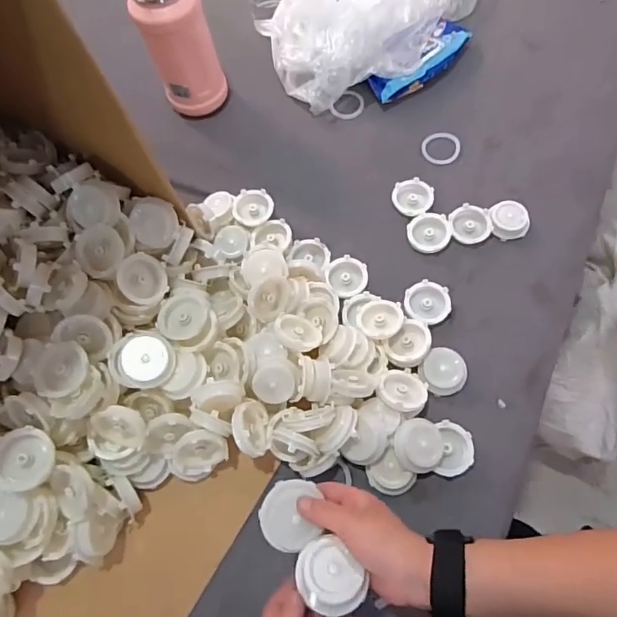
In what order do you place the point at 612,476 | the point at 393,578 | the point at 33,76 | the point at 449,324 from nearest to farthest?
the point at 393,578
the point at 33,76
the point at 449,324
the point at 612,476

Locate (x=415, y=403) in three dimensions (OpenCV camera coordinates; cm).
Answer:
(12.4, 10.8, 56.5)

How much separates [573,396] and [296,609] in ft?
2.813

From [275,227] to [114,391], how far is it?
30.6 centimetres

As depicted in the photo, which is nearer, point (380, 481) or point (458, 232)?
point (380, 481)

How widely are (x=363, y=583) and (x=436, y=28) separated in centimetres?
82.8

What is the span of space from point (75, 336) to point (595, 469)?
123.4 cm

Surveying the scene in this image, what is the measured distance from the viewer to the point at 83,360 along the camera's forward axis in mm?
527

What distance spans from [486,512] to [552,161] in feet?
1.632

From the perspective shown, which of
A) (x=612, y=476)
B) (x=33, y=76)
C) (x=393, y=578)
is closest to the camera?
(x=393, y=578)

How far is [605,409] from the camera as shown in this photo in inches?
39.57

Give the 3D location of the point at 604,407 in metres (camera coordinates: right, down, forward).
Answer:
(0.615, 0.204, 1.006)

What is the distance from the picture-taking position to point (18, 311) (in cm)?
53.5

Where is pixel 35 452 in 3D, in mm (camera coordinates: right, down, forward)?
(-274, 145, 510)

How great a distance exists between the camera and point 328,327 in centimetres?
60.8

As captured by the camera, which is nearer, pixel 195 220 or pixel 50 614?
pixel 50 614

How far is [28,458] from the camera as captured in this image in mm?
505

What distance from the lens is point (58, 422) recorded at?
0.535m

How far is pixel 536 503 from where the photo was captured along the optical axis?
1.177m

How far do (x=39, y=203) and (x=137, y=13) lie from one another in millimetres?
303

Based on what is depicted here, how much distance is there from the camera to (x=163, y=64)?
0.725m

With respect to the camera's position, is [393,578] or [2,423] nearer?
[393,578]

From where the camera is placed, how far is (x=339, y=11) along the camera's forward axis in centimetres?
78.4
